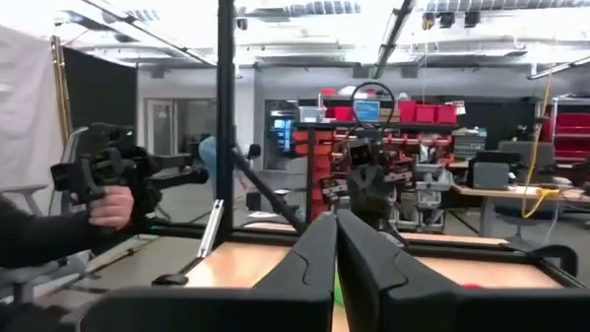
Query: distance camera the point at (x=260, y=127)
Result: 502.5 centimeters
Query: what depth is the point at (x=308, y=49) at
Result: 474.8 centimeters
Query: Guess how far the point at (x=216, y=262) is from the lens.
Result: 67.4 centimeters
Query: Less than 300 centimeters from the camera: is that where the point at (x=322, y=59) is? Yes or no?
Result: no
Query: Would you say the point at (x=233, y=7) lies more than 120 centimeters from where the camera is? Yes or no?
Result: no
